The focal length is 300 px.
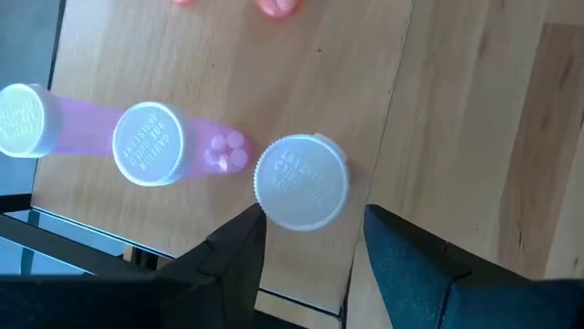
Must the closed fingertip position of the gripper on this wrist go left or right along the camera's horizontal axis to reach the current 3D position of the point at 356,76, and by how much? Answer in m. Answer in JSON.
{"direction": "right", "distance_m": 0.019}

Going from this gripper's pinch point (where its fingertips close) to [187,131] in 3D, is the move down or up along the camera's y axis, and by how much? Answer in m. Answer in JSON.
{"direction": "up", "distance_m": 0.030}

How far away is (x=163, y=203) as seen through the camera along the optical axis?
0.16m

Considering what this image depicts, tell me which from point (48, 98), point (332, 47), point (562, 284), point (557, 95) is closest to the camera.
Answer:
point (562, 284)

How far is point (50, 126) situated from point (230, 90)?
7.6 centimetres

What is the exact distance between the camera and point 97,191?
6.76 inches

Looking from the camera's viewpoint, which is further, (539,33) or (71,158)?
(539,33)

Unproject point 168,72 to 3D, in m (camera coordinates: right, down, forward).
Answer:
(-0.068, -0.051, 0.160)

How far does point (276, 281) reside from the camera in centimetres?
14.7

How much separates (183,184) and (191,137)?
0.07m

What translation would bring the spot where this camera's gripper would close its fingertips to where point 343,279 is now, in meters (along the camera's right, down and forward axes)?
(0.013, 0.034, 0.029)

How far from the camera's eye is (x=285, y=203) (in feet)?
0.28

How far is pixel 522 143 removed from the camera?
247 mm

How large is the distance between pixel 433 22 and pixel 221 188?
24.1cm

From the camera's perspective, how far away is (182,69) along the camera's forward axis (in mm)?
158

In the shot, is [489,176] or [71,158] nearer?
[71,158]

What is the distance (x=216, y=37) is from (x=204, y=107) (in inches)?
1.45

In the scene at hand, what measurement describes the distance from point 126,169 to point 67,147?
4.4 cm

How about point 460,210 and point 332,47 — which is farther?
point 460,210

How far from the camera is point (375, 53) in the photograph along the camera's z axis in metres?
0.13

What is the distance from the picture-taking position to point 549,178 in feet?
0.80

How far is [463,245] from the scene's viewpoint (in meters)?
0.26

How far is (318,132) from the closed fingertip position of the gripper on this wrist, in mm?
47

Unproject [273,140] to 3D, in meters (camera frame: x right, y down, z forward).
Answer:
(-0.010, -0.013, 0.146)

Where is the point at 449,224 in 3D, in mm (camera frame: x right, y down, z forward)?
(138, 51, 261)

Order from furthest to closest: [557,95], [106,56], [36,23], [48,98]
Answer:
[36,23]
[557,95]
[106,56]
[48,98]

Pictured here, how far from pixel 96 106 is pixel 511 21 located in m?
0.31
